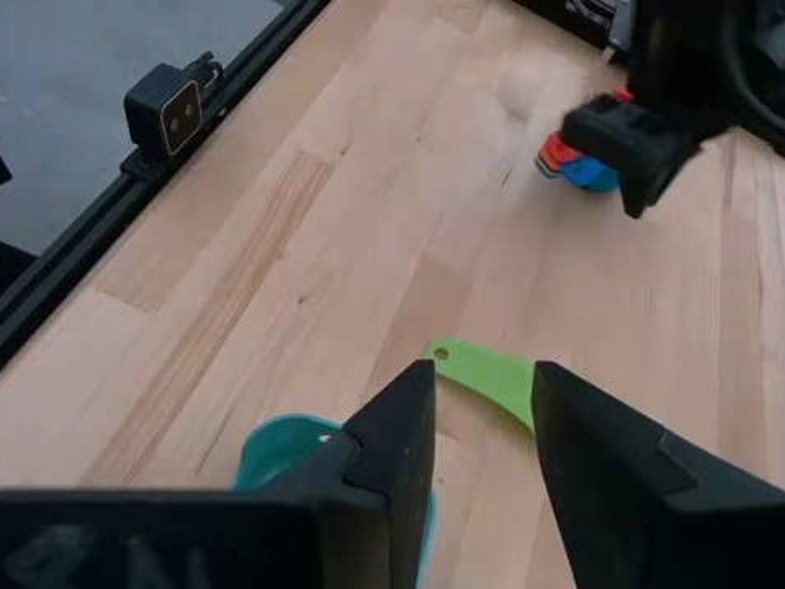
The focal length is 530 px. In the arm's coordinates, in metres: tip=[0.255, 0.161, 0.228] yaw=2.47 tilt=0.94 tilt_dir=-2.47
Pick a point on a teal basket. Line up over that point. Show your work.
Teal basket: at (293, 434)
Where the gripper would land: (322, 532)
Offset right in the image ≈ -0.027 m
Offset up in the image ≈ 0.042 m
Image right, in the arm's axes = (cos(yaw), sin(yaw)) = (cos(2.47), sin(2.47)) = (-0.783, 0.622)
Image up, in the arm's axes = (-sin(yaw), cos(yaw)) = (-0.622, -0.783)
Move = offset right × image right + offset up × image up = -0.027 × (-0.783, 0.622) + 0.042 × (-0.622, -0.783) = (-0.005, -0.050) m
New position = tip + move = (0.255, 0.161) + (-0.005, -0.050) = (0.250, 0.111) m
Distance to move = √((-0.005)² + (-0.050)²) = 0.050 m
Already lined up (within 0.02 m)? 0.050 ≥ 0.02, so no
